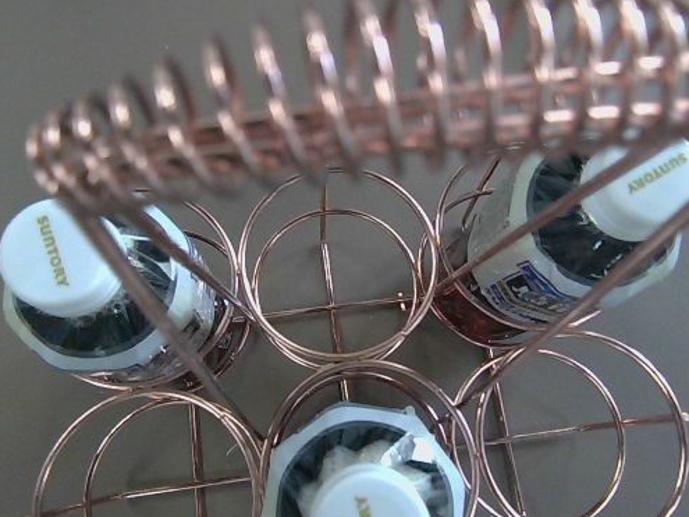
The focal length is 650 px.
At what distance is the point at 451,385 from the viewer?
37.6cm

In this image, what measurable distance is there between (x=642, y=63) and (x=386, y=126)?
4.7cm

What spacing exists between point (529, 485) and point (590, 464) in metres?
0.04

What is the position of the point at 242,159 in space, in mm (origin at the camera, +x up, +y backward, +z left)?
(18, -115, 18)

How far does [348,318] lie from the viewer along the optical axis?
0.38 metres

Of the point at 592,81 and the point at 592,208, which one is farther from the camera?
the point at 592,208

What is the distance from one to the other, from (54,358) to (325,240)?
0.638 ft

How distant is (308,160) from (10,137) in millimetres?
357

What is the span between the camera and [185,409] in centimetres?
36.5

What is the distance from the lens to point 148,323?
0.23 meters

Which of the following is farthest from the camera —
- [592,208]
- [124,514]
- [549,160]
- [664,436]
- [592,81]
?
[664,436]

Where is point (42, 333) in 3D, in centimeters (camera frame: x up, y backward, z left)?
(-2.6, -22.1, 10.4)

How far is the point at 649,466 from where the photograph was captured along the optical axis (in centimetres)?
36.9

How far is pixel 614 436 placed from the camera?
373 mm

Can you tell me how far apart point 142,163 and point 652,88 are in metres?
0.09

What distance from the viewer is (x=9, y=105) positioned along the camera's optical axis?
41.0cm

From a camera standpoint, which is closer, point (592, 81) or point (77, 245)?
point (592, 81)

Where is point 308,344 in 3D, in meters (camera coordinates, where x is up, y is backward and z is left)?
(-0.050, -0.377, 0.021)

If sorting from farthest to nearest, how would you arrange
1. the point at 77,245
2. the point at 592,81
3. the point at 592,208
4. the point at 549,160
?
the point at 549,160
the point at 592,208
the point at 77,245
the point at 592,81

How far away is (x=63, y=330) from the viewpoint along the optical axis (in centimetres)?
21.9

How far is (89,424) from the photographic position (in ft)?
1.18

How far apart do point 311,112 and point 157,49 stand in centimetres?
35.2

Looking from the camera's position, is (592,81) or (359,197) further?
(359,197)
